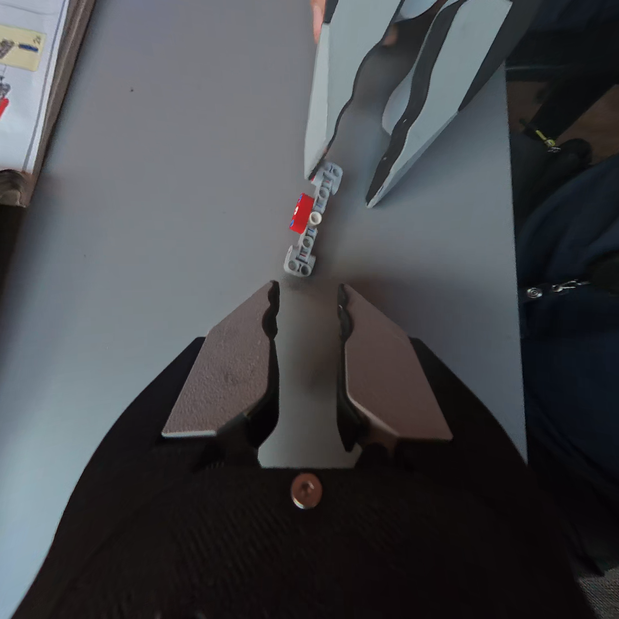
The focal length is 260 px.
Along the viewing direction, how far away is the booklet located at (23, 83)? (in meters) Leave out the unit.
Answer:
0.170
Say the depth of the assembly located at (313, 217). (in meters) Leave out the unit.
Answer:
0.155
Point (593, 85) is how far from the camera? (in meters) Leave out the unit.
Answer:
0.289
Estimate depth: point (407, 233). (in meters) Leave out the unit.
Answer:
0.171
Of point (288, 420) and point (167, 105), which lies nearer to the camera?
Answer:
point (288, 420)
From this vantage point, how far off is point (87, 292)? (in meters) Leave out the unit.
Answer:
0.155
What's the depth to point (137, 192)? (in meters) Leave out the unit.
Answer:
0.168
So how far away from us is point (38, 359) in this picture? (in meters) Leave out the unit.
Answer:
0.147
